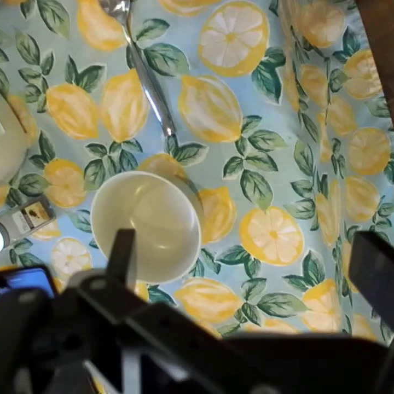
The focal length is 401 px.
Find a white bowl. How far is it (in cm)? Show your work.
Location: (152, 224)
Edge pixels: (99, 189), (195, 260)
Span in pixels = sqrt((195 - 99)^2 + (260 - 189)^2) = 119 px
Real span ≈ 14.2 cm
Distance from the camera = focal length * real span / span in pixels = 401 * 14.2 / 119 = 47.9 cm
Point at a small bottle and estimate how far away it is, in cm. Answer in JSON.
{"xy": [22, 221], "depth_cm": 55.0}
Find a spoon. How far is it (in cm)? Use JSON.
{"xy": [147, 82], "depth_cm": 47.7}
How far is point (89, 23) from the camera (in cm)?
48.4
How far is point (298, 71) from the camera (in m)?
0.511
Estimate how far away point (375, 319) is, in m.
0.626
